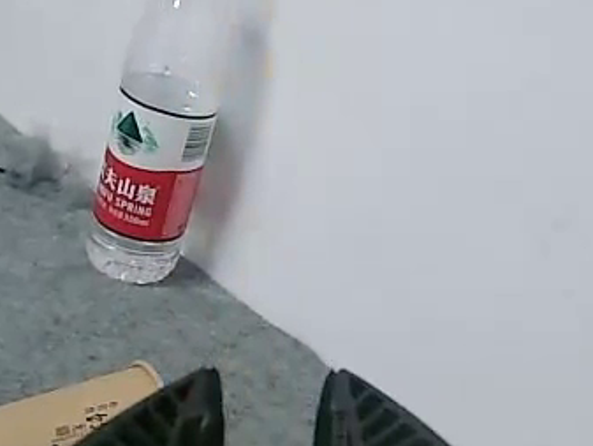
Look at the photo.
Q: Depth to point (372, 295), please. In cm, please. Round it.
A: Somewhere near 52cm.
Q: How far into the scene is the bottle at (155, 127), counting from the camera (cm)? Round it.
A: Around 50cm.
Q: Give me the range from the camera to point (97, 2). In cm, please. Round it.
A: It's roughly 63cm from the lens.
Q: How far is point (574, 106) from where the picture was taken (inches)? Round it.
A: Maybe 17in.
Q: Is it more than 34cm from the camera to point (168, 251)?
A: yes
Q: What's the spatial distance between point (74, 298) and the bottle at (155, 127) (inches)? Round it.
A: 5in
